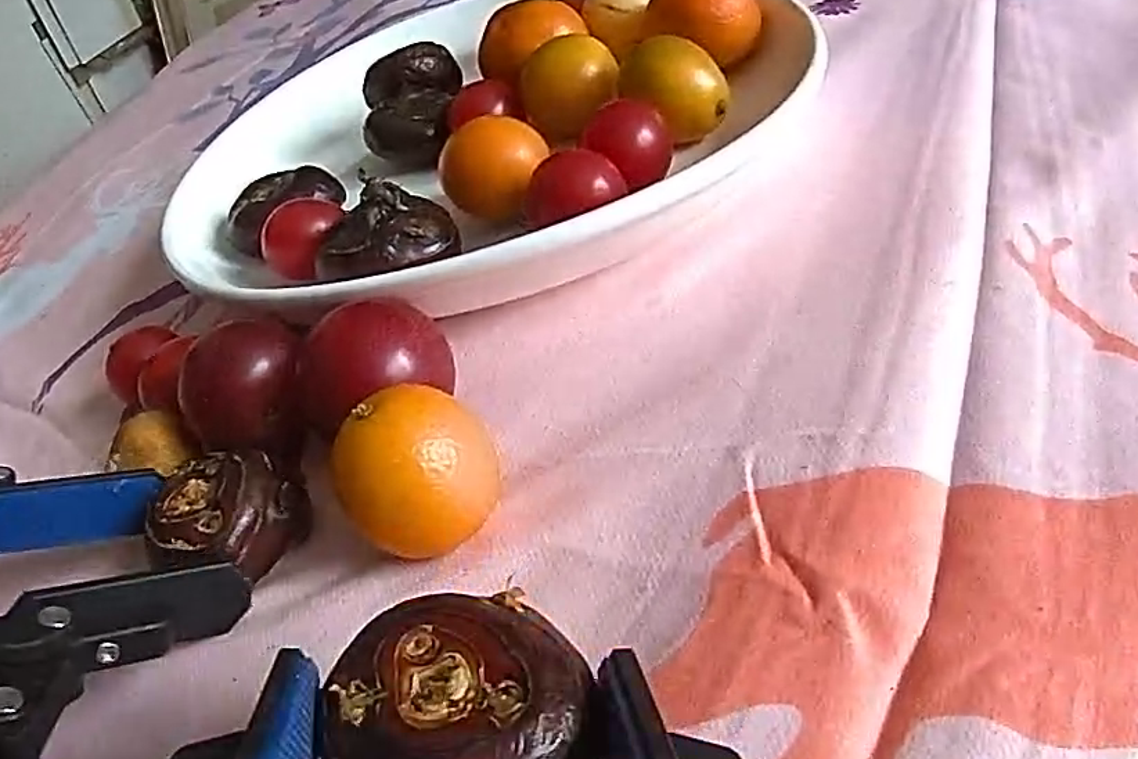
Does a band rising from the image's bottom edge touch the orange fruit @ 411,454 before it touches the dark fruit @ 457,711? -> no
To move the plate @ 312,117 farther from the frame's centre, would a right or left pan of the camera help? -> right
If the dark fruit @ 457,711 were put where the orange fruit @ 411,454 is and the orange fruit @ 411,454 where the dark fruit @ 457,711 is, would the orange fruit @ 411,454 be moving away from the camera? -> no
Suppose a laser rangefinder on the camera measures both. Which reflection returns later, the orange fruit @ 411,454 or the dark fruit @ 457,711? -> the orange fruit
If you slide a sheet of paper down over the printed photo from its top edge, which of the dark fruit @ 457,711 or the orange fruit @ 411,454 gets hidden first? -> the orange fruit
